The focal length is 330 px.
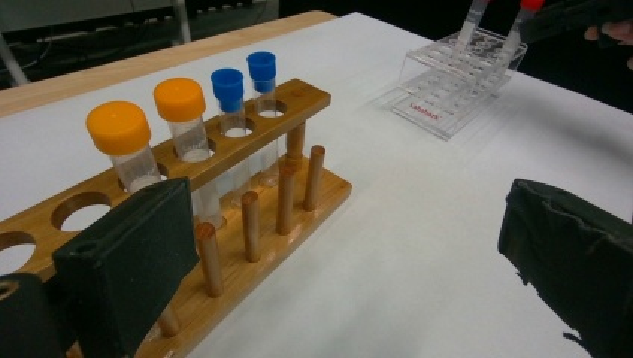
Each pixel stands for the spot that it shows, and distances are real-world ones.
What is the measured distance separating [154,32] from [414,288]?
85.11 inches

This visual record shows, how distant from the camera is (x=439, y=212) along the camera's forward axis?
27.8 centimetres

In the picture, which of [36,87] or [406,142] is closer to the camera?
[406,142]

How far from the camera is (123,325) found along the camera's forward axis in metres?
0.061

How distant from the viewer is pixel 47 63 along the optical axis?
1523 mm

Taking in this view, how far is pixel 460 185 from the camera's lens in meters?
0.307

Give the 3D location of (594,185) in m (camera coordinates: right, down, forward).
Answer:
(0.281, 0.006, 0.325)

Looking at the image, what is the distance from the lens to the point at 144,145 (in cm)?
13.3

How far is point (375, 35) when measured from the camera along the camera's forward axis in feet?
1.865

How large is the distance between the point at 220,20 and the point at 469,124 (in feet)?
7.317

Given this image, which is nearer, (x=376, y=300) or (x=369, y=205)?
(x=376, y=300)

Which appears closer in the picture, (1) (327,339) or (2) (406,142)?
(1) (327,339)

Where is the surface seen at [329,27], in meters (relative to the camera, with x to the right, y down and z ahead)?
(0.022, -0.270, 0.573)

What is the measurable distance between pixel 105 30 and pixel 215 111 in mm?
1999

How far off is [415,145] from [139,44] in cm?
191.6

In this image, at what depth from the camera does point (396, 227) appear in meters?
0.262

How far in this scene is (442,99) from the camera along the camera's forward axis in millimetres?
358

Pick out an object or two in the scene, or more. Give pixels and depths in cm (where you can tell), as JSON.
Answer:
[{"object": "clear plastic rack", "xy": [447, 97]}, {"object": "wooden rack", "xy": [306, 93], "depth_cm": 23.3}]
